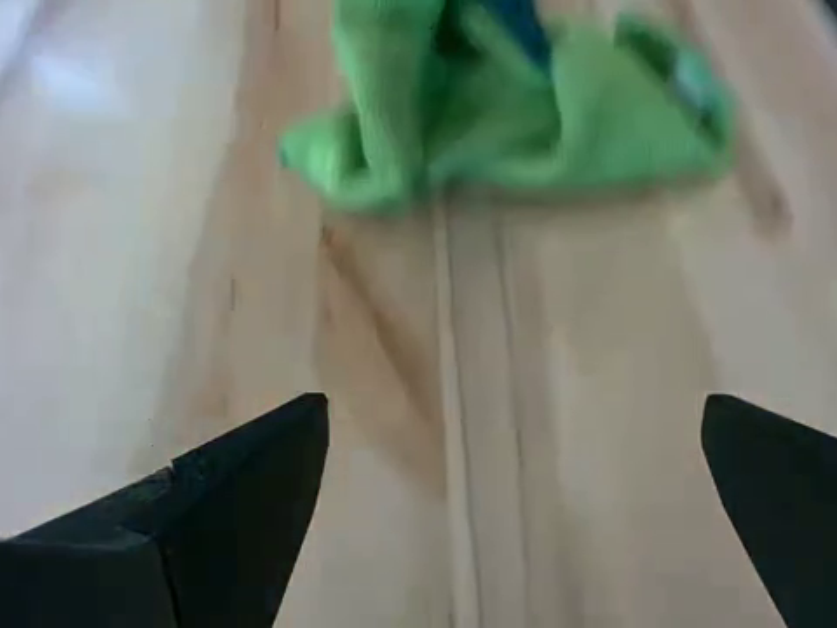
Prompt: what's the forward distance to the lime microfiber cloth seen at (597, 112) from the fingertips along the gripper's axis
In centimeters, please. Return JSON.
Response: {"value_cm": 14.1}

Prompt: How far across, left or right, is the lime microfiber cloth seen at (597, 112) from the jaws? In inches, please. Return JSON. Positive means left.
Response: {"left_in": -1.6}

